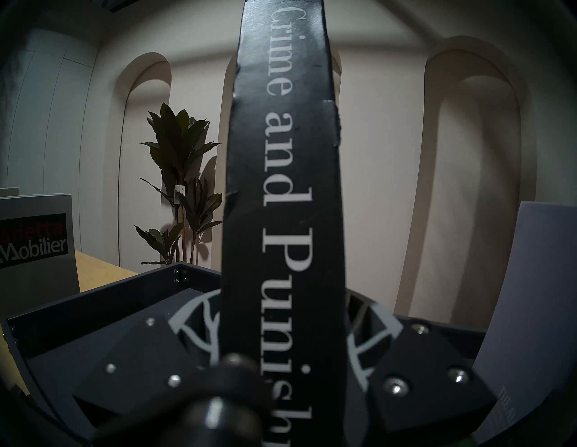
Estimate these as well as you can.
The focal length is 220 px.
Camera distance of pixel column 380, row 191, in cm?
Roughly 124.8 cm from the viewpoint.
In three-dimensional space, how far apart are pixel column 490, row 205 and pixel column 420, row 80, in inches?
Around 36.1 in, point to point.
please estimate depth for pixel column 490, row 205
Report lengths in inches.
About 48.5 in from the camera.
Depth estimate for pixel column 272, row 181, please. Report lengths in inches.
Looks like 3.1 in.
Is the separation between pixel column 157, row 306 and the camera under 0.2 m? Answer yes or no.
no
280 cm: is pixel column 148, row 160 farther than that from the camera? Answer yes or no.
no
